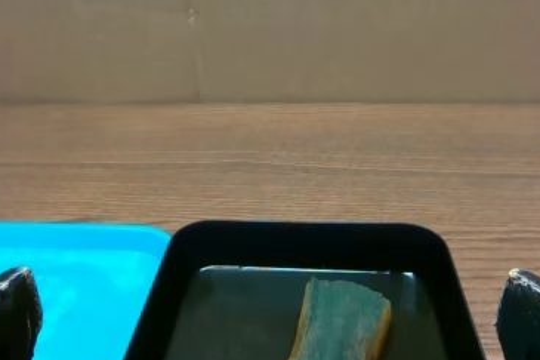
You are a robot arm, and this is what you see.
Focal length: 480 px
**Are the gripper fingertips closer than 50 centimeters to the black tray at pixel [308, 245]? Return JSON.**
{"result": true}

